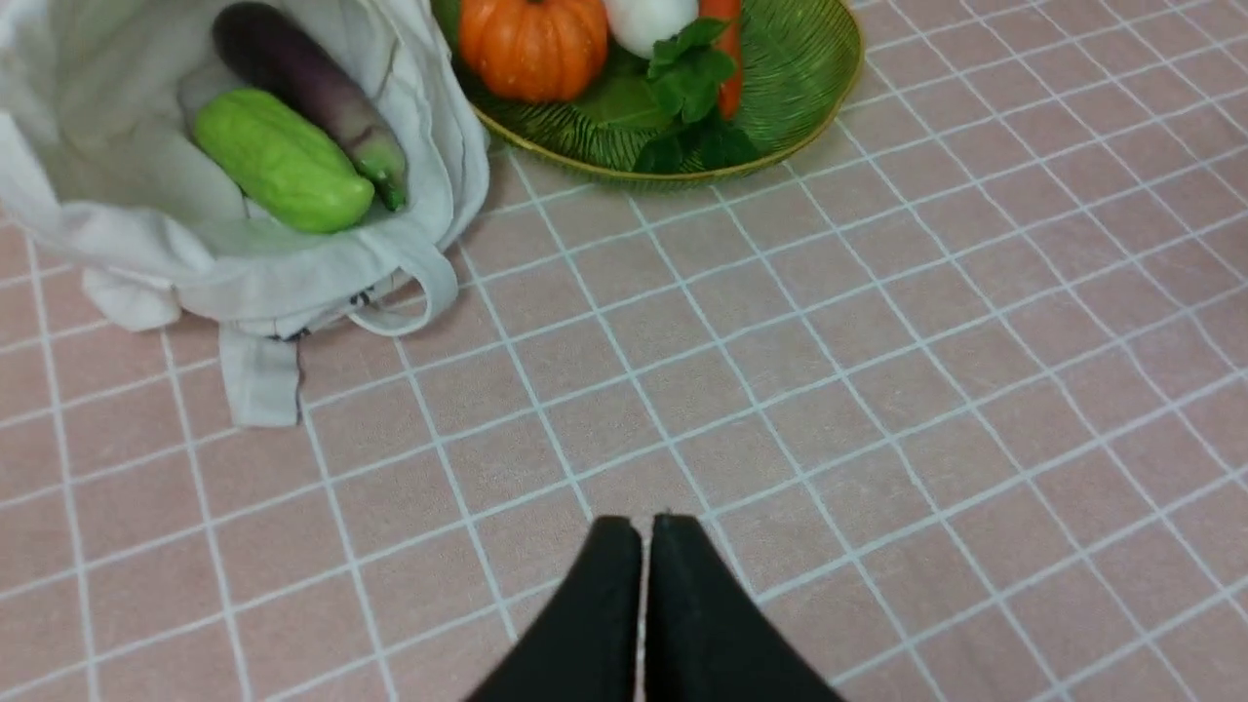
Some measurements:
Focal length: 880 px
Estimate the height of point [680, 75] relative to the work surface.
46 millimetres.
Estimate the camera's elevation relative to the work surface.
351 millimetres.
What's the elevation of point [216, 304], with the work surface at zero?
52 millimetres.
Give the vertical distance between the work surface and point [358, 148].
38 millimetres.
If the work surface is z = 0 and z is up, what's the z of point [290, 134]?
57 millimetres.
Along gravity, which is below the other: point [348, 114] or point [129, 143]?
Point [129, 143].
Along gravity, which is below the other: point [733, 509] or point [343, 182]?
Point [733, 509].
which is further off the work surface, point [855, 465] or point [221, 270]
Point [221, 270].
